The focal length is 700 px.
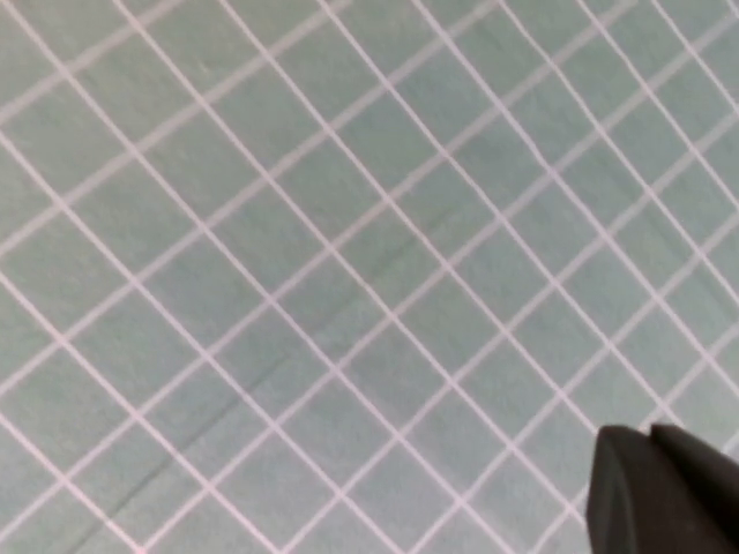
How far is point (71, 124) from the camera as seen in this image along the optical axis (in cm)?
33.6

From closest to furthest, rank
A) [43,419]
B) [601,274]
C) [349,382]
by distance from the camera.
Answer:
[43,419], [349,382], [601,274]

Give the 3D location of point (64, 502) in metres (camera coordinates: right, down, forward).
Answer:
(-0.135, 0.100, 0.322)

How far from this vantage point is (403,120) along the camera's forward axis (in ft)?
1.25

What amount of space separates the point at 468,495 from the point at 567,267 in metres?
0.14

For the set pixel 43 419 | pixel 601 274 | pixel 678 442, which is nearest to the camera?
pixel 678 442

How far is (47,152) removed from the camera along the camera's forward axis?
33.2 centimetres

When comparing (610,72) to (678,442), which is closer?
(678,442)

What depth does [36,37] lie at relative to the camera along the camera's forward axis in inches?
13.18

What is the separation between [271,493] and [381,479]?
0.186 ft

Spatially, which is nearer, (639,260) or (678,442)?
(678,442)

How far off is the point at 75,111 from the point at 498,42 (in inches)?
9.13

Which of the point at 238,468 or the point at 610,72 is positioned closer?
the point at 238,468

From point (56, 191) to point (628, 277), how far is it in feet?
1.03

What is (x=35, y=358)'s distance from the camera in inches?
12.68

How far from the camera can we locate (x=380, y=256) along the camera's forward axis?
371 millimetres

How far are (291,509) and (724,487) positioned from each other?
0.924 ft

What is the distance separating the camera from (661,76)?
0.43 meters

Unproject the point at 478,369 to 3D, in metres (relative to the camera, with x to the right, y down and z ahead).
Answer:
(0.065, 0.046, 0.382)

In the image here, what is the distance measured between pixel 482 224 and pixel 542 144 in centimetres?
6.2

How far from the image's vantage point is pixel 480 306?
0.39 m

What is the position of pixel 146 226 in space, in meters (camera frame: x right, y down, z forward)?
(-0.104, -0.029, 0.341)

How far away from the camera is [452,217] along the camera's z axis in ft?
1.26
